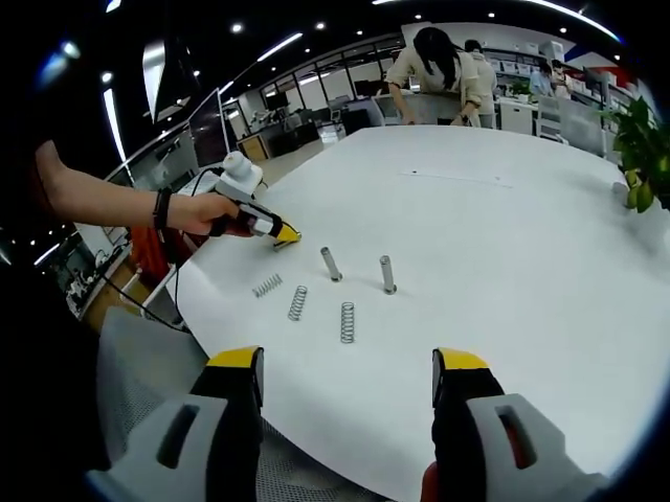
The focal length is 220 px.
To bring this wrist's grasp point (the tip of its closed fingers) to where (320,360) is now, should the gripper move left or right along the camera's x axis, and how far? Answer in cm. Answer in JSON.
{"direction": "left", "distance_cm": 3.1}

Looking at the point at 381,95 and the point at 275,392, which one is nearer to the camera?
the point at 275,392

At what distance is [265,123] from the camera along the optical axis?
4450 millimetres

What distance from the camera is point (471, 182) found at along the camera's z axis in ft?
1.403

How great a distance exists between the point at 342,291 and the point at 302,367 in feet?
0.394

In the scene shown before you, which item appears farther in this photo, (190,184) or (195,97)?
(195,97)

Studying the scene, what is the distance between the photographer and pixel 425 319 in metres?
0.241

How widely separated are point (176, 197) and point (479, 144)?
86.2 cm

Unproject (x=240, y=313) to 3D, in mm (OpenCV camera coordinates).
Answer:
(-170, 95, 329)

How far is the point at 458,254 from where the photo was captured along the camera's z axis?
0.296m

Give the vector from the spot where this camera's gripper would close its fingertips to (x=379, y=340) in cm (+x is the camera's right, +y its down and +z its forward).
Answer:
(3.7, 3.5, 11.4)

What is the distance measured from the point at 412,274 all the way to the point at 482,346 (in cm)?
13.8

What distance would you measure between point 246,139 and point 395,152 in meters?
5.019

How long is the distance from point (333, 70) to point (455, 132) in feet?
18.793

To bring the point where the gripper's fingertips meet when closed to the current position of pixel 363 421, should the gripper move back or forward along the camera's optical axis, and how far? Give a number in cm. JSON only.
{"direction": "forward", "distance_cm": 4.9}

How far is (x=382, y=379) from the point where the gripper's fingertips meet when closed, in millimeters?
110

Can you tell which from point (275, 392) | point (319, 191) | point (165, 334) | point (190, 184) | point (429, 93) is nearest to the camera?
point (275, 392)

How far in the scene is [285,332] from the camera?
0.282 metres

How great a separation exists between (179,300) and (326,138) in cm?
504.7

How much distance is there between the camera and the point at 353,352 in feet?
0.776

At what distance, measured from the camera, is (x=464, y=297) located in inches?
9.64

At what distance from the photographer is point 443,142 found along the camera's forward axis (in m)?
0.665

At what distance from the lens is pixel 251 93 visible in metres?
4.455

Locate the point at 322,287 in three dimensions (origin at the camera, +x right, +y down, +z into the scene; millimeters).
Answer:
(-31, 46, 325)

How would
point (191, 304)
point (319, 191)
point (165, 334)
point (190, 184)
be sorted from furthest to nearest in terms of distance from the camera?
point (190, 184) → point (319, 191) → point (191, 304) → point (165, 334)

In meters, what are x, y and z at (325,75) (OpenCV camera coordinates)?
(-0.494, -4.780, 4.425)

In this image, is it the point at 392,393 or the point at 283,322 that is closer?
the point at 392,393
